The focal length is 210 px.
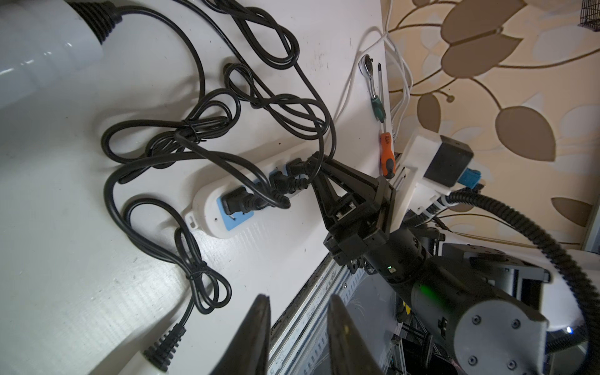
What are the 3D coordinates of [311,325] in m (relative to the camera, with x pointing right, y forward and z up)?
(0.021, 0.361, -0.224)

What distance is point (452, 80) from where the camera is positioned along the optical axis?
1.699 feet

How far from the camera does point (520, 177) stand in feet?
1.723

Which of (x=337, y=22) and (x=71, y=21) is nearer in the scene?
(x=71, y=21)

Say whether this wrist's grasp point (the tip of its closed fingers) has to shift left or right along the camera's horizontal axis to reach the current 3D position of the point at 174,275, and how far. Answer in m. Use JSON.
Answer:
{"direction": "left", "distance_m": 0.118}

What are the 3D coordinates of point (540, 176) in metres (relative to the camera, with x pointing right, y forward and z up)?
(0.578, 0.500, 0.023)

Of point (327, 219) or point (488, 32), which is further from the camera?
point (488, 32)

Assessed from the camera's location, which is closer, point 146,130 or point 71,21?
point 71,21

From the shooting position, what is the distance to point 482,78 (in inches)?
19.09

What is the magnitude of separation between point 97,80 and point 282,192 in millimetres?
169

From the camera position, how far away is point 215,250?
0.742 ft

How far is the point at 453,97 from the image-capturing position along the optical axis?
0.533 meters

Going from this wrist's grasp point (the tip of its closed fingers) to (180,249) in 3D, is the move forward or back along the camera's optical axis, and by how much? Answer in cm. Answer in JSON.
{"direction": "forward", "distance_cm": 9.9}

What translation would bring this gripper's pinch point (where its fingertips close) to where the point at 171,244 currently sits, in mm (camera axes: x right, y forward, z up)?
(-118, 99, 0)

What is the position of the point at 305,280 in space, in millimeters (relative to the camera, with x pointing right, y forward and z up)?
(11, 347, -146)

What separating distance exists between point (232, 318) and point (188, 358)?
2.05 inches

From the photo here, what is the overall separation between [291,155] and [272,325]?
0.745ft

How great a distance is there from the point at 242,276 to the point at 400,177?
0.206 metres

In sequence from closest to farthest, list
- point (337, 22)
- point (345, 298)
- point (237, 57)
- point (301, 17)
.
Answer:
point (237, 57), point (301, 17), point (337, 22), point (345, 298)

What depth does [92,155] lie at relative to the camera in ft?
0.494

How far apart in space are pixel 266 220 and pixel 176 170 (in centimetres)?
12.2

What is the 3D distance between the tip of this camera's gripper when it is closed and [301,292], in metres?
0.275

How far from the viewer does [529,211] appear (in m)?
0.545

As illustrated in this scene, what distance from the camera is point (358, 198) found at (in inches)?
8.95

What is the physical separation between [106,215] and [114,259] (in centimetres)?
3.4

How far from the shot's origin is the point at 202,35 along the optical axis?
0.200 meters

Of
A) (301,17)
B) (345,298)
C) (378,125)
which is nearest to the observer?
(301,17)
